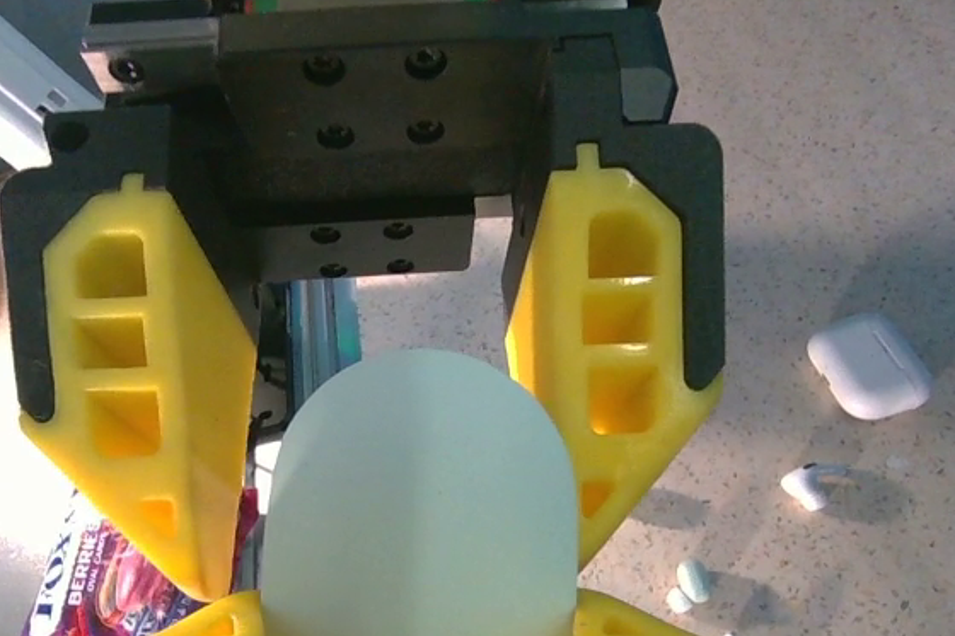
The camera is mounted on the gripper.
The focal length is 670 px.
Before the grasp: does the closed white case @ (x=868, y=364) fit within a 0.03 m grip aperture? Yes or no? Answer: No.
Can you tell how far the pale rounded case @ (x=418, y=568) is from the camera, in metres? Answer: Approximately 0.083 m.
